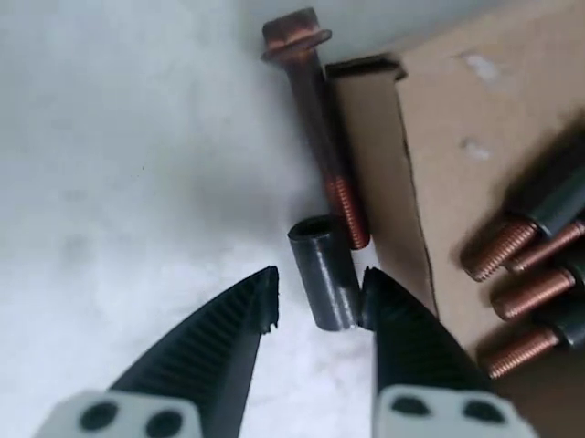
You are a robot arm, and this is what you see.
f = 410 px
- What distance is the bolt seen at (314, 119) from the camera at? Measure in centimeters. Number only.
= 12.1
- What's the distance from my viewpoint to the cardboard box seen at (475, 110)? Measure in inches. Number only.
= 5.5
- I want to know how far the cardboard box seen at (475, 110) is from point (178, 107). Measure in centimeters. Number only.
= 9.7
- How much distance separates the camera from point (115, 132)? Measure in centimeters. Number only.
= 11.5
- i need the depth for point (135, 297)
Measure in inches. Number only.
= 5.1
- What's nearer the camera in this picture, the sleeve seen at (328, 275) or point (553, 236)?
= sleeve seen at (328, 275)
